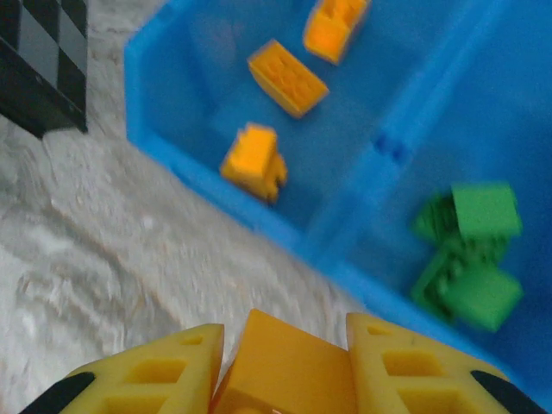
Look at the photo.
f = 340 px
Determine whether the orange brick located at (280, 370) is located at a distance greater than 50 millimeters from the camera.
Yes
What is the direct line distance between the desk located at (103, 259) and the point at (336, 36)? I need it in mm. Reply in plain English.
The actual distance between the desk located at (103, 259) and the point at (336, 36) is close to 261 millimeters.
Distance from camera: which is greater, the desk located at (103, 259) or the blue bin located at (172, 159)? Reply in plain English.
Looking at the desk located at (103, 259) and the blue bin located at (172, 159), the one further back is the desk.
